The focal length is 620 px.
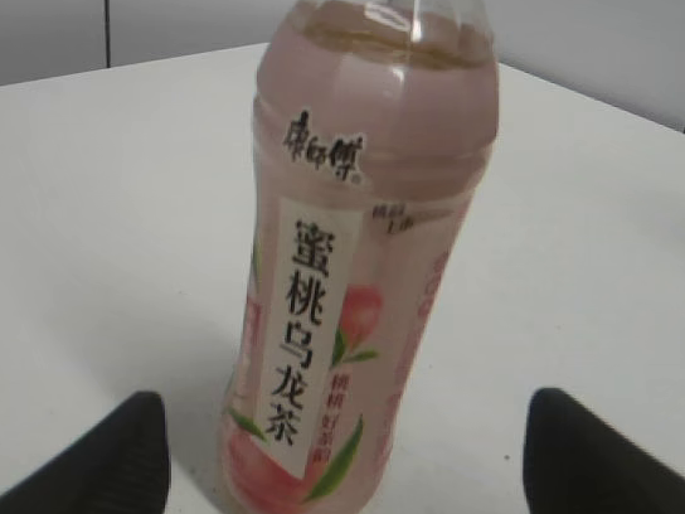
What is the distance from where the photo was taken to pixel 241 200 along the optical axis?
1.105 feet

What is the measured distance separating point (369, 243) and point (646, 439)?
19.1 centimetres

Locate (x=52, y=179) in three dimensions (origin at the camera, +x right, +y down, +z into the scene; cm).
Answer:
(-14.7, -3.9, 31.4)

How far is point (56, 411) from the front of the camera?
0.679ft

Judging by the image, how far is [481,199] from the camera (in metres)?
0.39

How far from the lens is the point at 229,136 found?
15.43 inches

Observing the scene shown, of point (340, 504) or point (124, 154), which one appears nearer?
point (340, 504)

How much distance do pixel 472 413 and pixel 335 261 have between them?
0.14 m

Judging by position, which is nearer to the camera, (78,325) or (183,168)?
(78,325)

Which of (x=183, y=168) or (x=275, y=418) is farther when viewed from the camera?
(x=183, y=168)

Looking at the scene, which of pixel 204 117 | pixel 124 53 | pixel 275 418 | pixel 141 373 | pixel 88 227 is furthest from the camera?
pixel 124 53

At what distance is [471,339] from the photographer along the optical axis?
28.5cm

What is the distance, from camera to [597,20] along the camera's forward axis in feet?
1.93

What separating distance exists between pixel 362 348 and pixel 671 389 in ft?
0.66

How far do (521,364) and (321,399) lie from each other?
0.15m

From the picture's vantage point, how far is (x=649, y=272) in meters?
0.36

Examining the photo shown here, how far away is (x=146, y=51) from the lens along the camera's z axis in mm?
572

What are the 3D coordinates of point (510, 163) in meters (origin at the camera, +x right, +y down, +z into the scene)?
(0.119, -0.067, 0.442)

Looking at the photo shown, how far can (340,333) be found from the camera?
0.15 m

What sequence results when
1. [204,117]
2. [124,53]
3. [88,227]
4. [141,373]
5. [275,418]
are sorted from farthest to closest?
[124,53]
[204,117]
[88,227]
[141,373]
[275,418]

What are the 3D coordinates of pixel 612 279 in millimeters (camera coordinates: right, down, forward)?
(150, 12, 349)

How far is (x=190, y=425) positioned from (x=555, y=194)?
0.979ft

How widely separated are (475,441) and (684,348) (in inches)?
5.65
